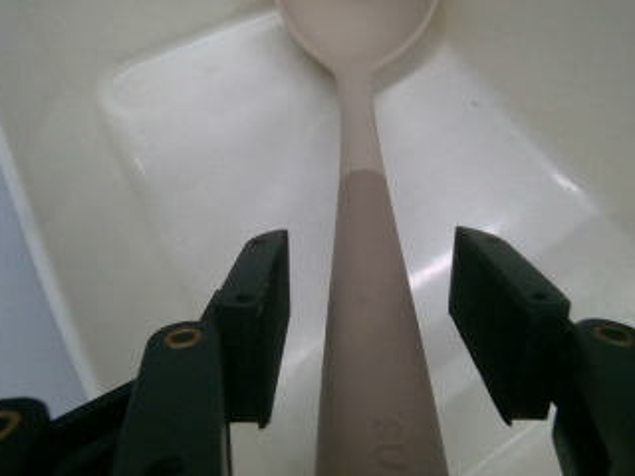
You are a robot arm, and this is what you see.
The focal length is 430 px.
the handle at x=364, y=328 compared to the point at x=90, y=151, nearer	handle at x=364, y=328
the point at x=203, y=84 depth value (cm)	22.9
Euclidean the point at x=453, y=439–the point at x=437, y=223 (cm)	8.9
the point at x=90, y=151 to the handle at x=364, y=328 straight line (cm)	14.5
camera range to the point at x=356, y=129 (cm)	14.6
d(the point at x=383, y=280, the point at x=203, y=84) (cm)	18.8
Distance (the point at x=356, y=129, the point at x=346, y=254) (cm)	7.0
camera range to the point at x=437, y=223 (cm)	19.4
